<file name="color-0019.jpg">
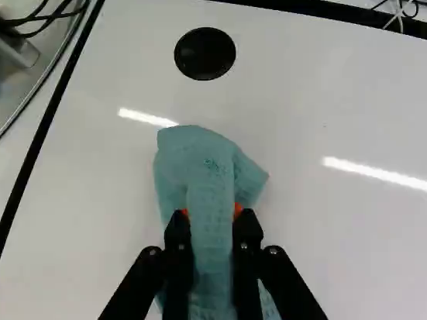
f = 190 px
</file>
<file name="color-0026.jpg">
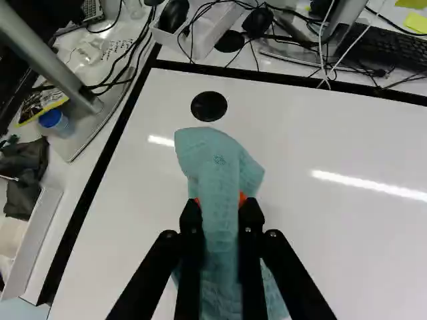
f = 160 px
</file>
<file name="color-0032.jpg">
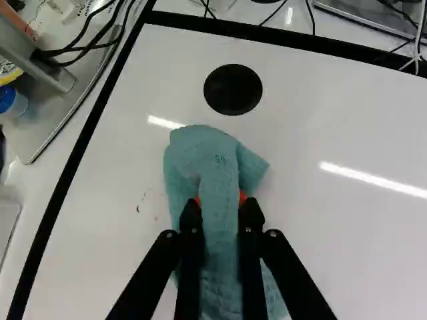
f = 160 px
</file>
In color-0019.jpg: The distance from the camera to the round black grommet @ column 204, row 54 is 276 millimeters.
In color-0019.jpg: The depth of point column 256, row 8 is 295 millimeters.
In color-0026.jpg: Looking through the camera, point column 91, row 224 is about 312 millimeters away.
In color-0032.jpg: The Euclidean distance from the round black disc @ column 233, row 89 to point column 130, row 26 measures 298 millimeters.
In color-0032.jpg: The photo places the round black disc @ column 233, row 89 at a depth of 241 millimeters.
